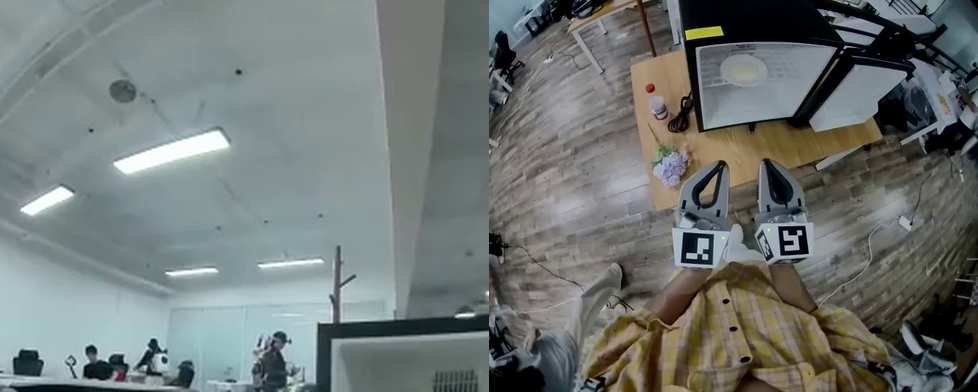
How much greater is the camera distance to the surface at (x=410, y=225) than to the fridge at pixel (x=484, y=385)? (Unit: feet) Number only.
4.8
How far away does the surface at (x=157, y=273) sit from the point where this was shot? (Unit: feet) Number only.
20.5
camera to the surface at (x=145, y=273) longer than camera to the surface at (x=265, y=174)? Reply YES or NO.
YES.
